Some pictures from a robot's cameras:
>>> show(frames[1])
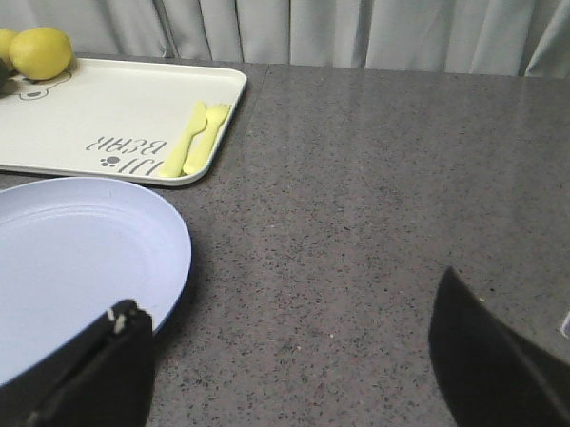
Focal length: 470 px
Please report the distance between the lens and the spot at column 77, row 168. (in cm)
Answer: The spot at column 77, row 168 appears at a camera distance of 48.3cm.
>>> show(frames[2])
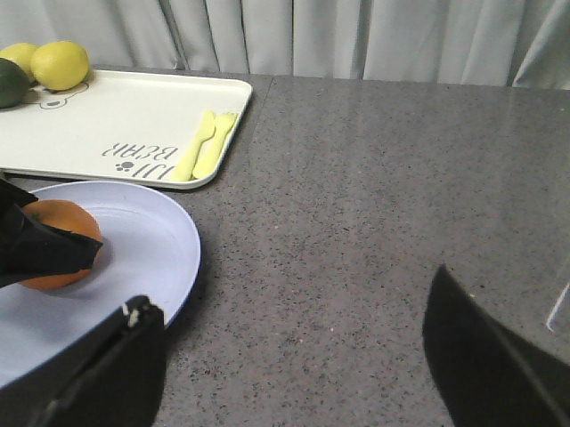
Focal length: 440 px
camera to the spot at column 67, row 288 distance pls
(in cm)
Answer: Looking through the camera, the spot at column 67, row 288 is about 36.4cm away.
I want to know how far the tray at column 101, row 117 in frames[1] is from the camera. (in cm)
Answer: Measured from the camera, the tray at column 101, row 117 in frames[1] is 56.4cm away.
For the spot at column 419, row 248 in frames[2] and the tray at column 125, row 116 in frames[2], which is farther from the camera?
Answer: From the camera's viewpoint, the farther of the spot at column 419, row 248 in frames[2] and the tray at column 125, row 116 in frames[2] is the tray at column 125, row 116 in frames[2].
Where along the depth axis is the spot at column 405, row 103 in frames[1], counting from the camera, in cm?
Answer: The spot at column 405, row 103 in frames[1] is at a depth of 60.3cm.
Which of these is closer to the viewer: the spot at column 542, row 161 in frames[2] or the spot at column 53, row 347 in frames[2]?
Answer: For the spot at column 542, row 161 in frames[2] versus the spot at column 53, row 347 in frames[2], closer to the camera is the spot at column 53, row 347 in frames[2].
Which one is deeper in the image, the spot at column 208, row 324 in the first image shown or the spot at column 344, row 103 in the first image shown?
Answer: Between the spot at column 208, row 324 in the first image shown and the spot at column 344, row 103 in the first image shown, the one that lies farther from the camera is the spot at column 344, row 103 in the first image shown.
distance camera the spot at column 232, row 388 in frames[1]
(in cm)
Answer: The camera's distance to the spot at column 232, row 388 in frames[1] comes out to 30.6cm.
